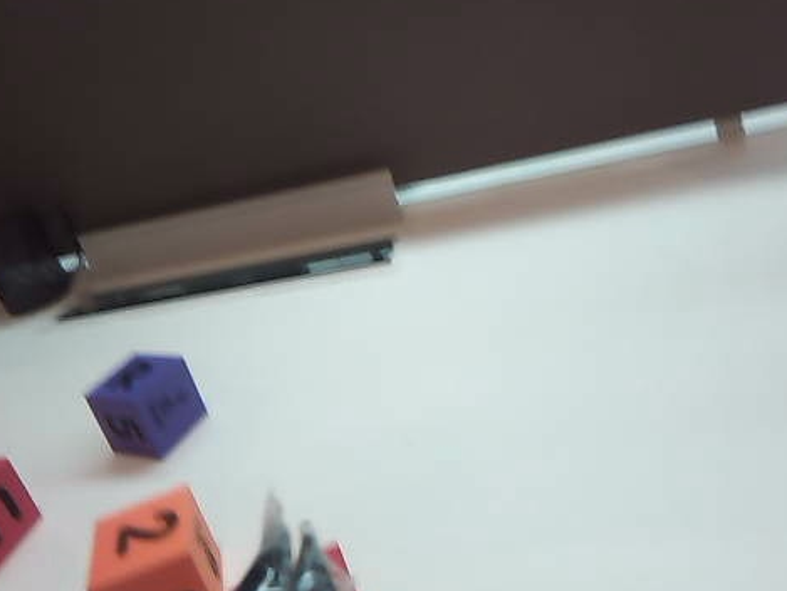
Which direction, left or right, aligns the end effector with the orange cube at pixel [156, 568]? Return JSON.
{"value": "left"}
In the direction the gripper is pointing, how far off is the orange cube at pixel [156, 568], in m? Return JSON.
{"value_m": 0.166}
